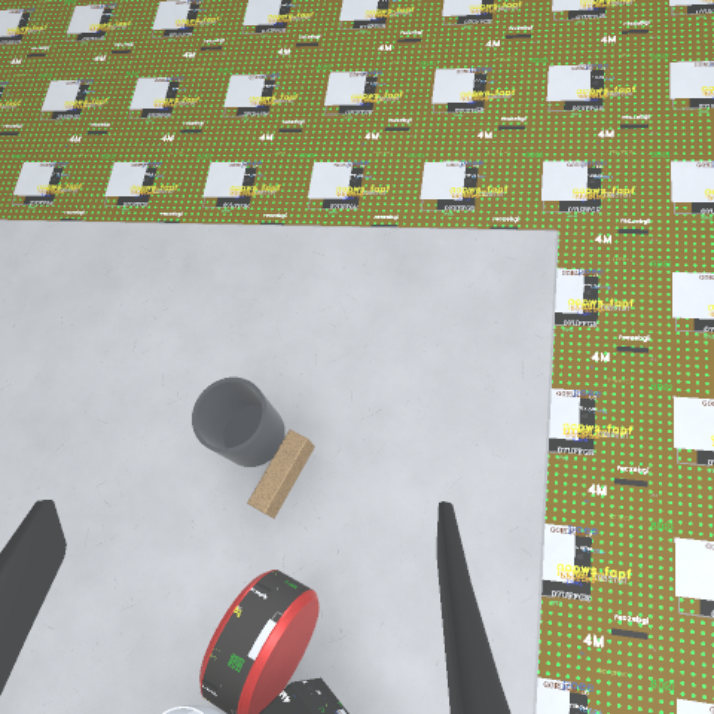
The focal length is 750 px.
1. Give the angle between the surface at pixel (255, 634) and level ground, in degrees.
Approximately 11 degrees.
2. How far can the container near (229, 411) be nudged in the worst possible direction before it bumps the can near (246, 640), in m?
Approximately 0.081 meters.
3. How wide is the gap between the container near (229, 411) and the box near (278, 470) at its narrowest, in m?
Approximately 0.007 meters.
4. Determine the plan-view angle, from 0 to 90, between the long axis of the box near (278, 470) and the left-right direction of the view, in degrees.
Approximately 61 degrees.
